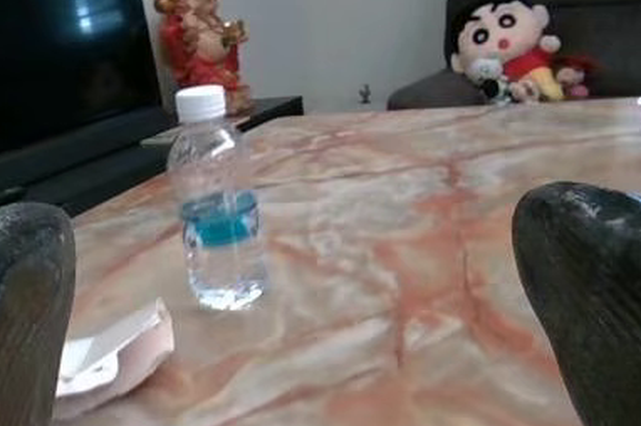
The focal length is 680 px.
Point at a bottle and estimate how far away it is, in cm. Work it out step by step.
Position in the image: (208, 156)
Opposite edges: (197, 88), (231, 308)
Size in pixels = sqrt((231 - 197)**2 + (308 - 88)**2) = 223 px
Physical size ~ 14.0 cm
Depth = focal length * physical size / size in pixels = 680 * 14.0 / 223 = 42.7 cm
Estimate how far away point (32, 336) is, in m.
0.078
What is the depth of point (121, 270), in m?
0.548
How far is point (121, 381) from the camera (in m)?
0.348
